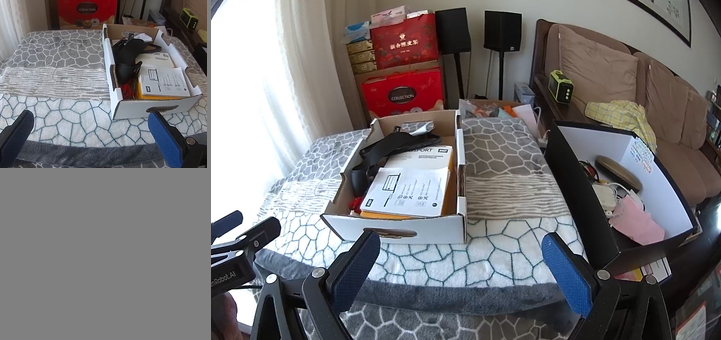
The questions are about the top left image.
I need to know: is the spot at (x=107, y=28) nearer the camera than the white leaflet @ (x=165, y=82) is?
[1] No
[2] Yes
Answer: 1
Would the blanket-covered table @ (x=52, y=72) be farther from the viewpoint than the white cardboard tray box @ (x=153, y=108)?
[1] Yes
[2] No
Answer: 1
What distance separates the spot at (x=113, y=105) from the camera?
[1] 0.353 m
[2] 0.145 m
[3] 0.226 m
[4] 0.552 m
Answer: 3
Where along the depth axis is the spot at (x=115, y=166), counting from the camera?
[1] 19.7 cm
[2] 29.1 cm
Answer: 1
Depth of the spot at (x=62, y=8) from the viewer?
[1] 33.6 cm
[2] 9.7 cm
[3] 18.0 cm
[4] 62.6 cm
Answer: 4
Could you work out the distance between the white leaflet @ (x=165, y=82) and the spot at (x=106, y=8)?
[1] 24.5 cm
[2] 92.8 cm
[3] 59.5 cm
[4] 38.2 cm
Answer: 3
